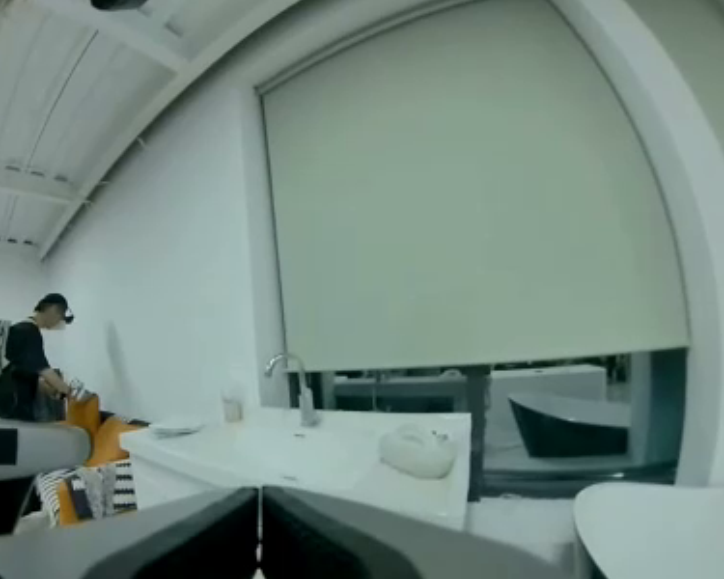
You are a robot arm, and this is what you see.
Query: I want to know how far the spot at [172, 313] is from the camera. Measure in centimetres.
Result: approximately 131.2 cm
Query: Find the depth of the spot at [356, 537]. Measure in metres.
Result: approximately 0.057 m
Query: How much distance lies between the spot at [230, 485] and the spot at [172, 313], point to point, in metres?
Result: approximately 1.144 m
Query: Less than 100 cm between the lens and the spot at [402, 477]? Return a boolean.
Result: true
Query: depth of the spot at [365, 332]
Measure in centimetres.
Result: approximately 114.7 cm
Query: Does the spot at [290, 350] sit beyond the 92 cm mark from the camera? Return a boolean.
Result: true
